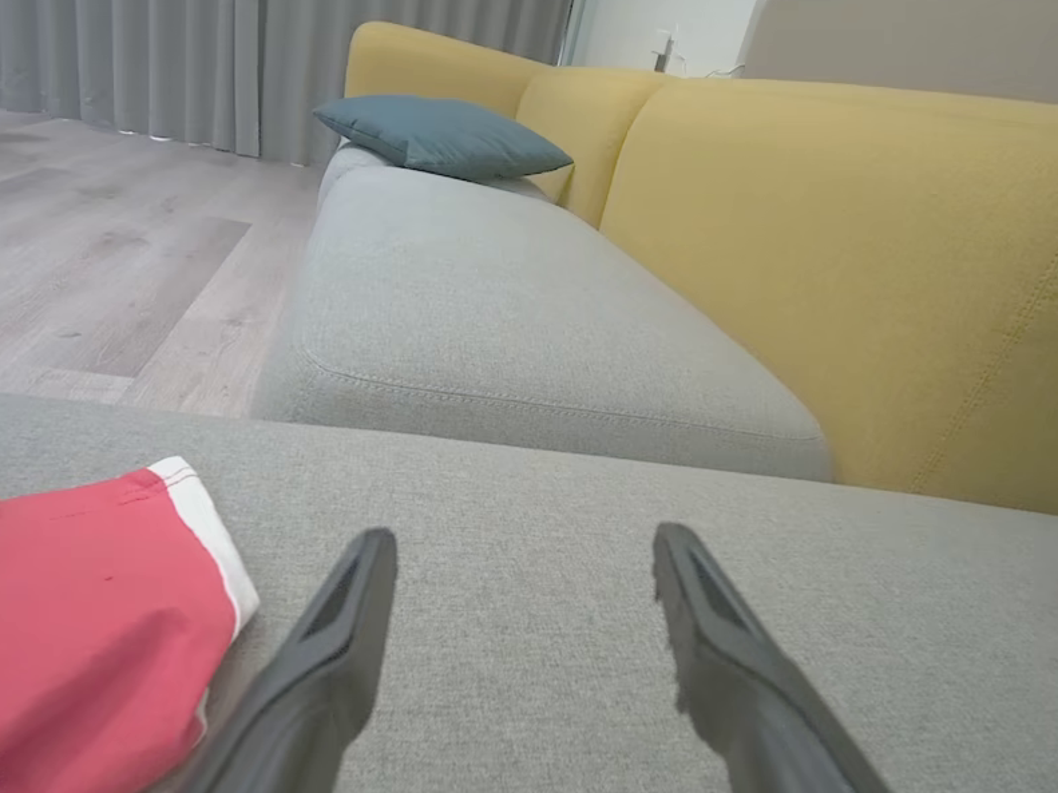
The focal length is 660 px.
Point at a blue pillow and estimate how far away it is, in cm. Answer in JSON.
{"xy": [446, 138], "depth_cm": 146.3}
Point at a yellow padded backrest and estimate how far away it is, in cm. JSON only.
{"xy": [981, 262], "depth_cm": 57.6}
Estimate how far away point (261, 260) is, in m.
1.81
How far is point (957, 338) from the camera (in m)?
0.59
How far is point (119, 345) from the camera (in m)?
1.18
